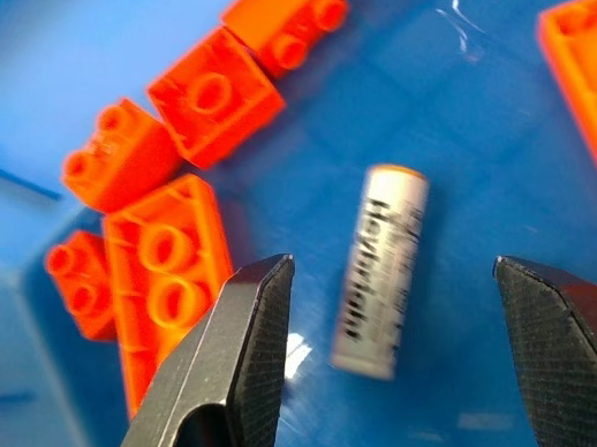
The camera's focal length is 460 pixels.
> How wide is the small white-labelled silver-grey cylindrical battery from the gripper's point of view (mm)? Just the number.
16
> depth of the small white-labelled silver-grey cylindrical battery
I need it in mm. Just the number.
110
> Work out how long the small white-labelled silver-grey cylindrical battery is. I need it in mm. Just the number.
52
